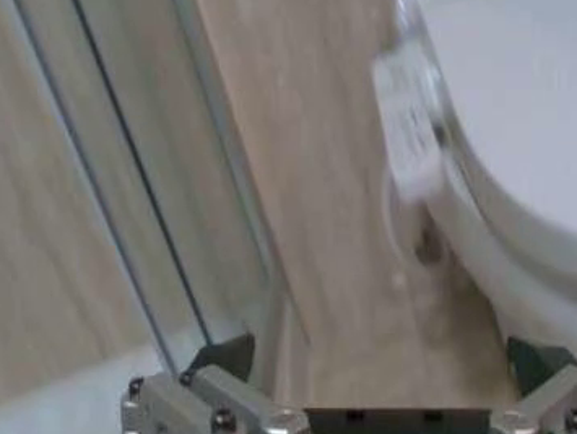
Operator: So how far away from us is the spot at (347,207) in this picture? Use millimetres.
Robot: 1044 millimetres.
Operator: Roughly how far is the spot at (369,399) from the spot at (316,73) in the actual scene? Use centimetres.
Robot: 50.0 centimetres.
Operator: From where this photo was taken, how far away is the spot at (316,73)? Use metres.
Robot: 0.964 metres.
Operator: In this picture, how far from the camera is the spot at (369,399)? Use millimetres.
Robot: 1079 millimetres.
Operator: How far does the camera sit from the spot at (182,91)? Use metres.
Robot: 0.992 metres.
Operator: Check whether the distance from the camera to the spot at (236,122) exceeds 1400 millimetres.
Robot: Nope.
